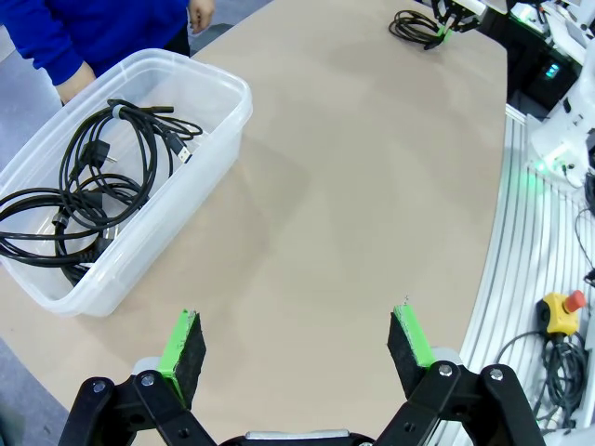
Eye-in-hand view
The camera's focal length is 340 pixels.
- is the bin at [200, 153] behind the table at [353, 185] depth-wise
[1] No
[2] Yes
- [1]
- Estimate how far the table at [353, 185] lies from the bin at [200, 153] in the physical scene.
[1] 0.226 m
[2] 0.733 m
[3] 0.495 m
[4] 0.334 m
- [1]
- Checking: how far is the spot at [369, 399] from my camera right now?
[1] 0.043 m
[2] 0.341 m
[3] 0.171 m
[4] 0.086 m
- [2]
